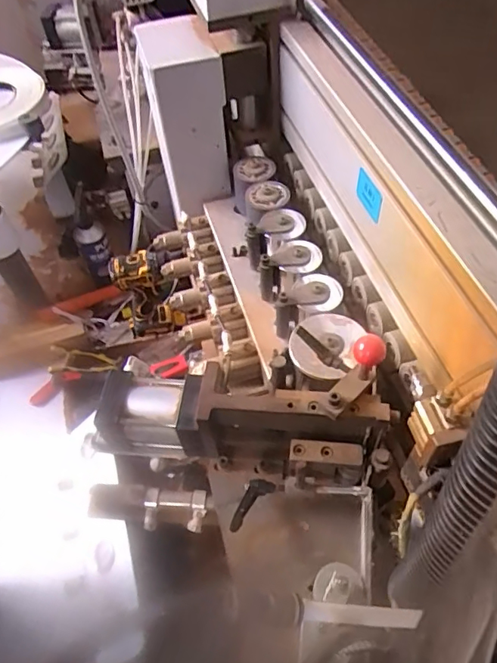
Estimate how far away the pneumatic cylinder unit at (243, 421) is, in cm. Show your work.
Endpoints: (101, 394), (387, 425)
Actual size ≈ 33.0 cm
Apparent size = √((387 - 101)² + (425 - 394)²) = 288 px
Focal length ≈ 500 px
Distance from the camera = focal length · actual size / apparent size = 500 · 33.0 / 288 = 57.3 cm
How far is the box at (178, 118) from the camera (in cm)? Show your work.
Endpoints: (155, 21), (199, 215)
Actual size ≈ 33.5 cm
Apparent size = √((199 - 155)² + (215 - 21)²) = 199 px
Distance from the camera = focal length · actual size / apparent size = 500 · 33.5 / 199 = 84.2 cm
